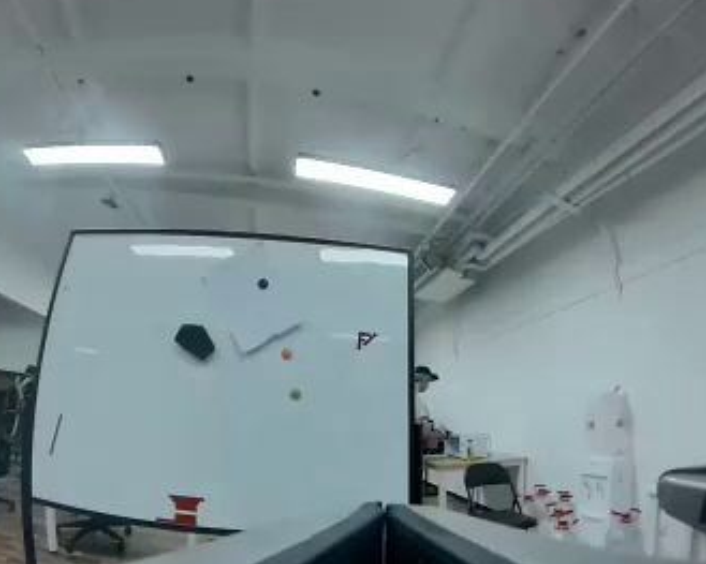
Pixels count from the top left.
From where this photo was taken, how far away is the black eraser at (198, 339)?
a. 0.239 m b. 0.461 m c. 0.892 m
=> c
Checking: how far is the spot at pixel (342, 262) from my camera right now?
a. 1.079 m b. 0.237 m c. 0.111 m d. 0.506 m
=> a
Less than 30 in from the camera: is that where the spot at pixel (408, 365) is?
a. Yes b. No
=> b
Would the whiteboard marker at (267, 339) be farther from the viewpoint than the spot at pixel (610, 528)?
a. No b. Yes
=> a
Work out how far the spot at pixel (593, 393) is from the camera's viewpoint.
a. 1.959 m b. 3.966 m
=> a
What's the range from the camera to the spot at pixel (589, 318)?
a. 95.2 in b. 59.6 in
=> a
